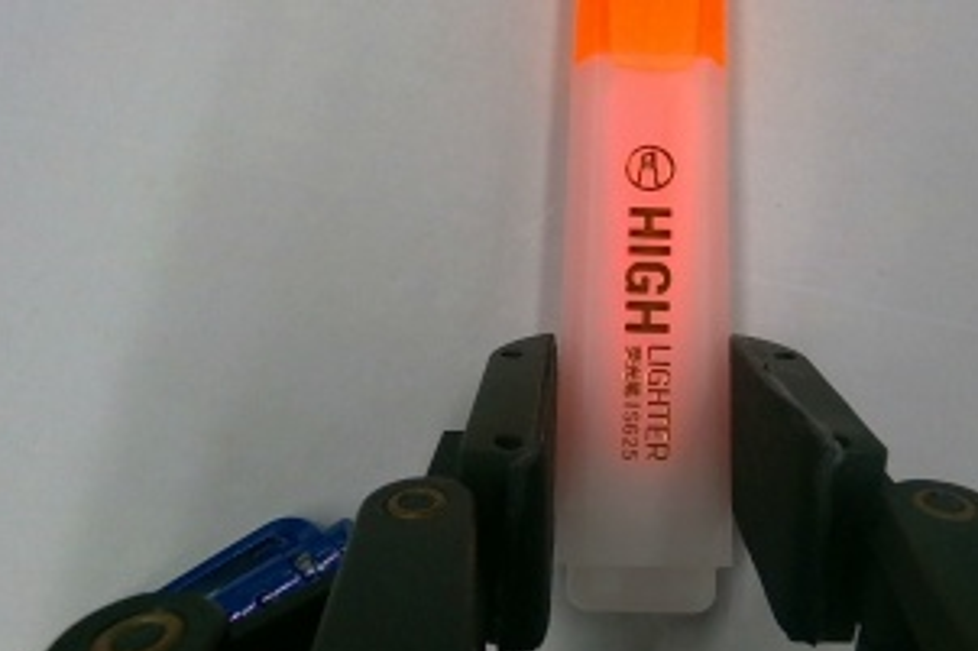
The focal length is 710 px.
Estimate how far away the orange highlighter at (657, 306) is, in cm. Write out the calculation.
Actual size ~ 2.2 cm
Edge pixels: (565, 306), (727, 306)
Size in pixels = 727 - 565 = 162 px
Depth = focal length * actual size / size in pixels = 710 * 2.2 / 162 = 9.6 cm
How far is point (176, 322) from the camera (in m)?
0.11
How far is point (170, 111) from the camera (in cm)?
11.6
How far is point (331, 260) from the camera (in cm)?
11.3
